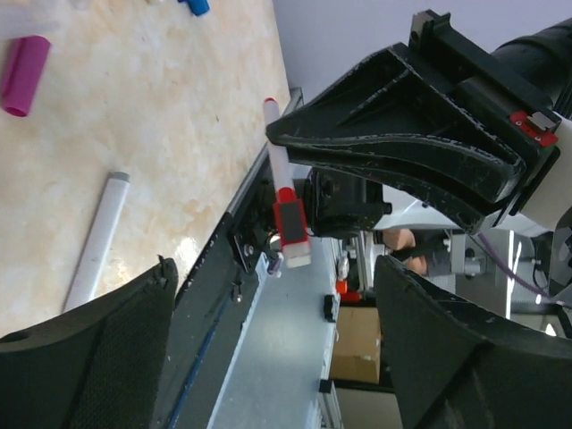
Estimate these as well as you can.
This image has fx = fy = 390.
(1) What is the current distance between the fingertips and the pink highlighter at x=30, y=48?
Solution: 16.1 cm.
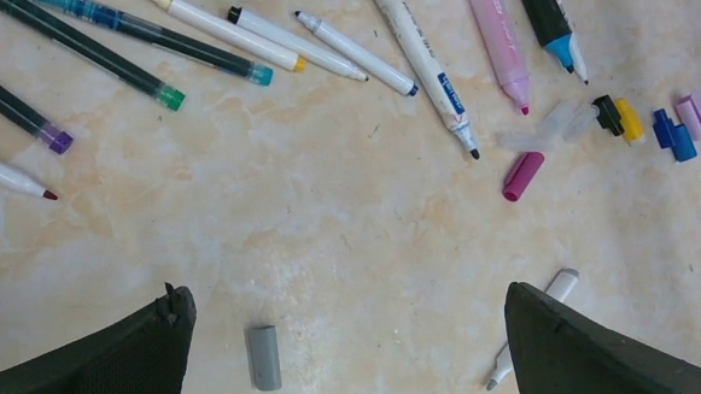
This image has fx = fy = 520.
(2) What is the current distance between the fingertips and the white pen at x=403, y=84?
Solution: 19.8 cm.
